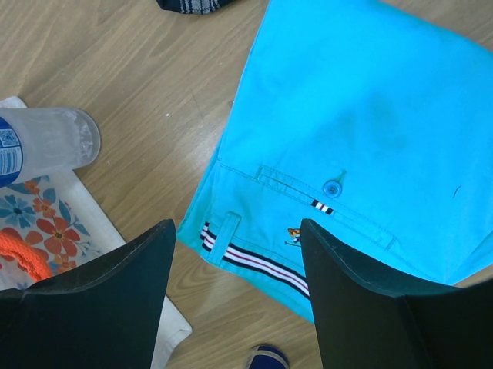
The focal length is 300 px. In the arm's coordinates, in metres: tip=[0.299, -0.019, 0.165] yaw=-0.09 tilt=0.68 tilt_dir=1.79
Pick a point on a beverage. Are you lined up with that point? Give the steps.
Beverage: pixel (45, 140)
Spot straight below the gripper: (275, 177)
Gap right in the picture ≈ -0.196 m
Gap up in the picture ≈ 0.036 m
Picture right, in the arm's axes = (cos(yaw), sin(yaw)) = (cos(-0.09), sin(-0.09)) = (0.996, -0.090)
Picture up, in the arm's axes = (-sin(yaw), cos(yaw)) = (0.090, 0.996)
Move = gap right × picture right + gap up × picture up = -0.196 × (0.996, -0.090) + 0.036 × (0.090, 0.996) = (-0.192, 0.053) m
New position = tip + move = (0.299, -0.019) + (-0.192, 0.053) = (0.107, 0.034) m
Distance to move = √((-0.192)² + 0.053²) = 0.199 m
Lined up (within 0.02 m)? 0.199 ≥ 0.02, so no
